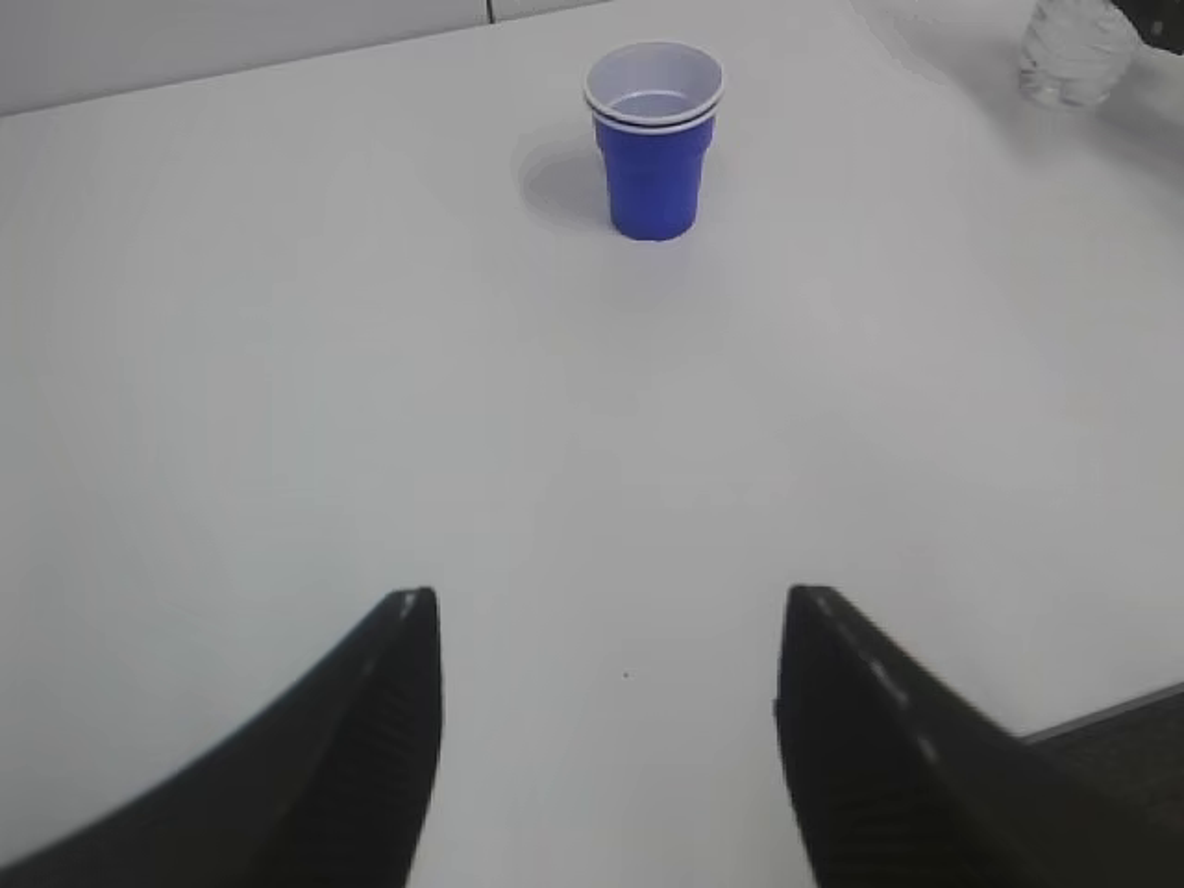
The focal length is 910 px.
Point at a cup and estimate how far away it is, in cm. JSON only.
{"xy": [652, 93], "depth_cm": 50.6}
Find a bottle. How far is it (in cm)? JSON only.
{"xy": [1079, 47], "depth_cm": 54.1}
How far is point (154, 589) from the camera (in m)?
0.39
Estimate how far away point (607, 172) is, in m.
0.50
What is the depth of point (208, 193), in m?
0.56
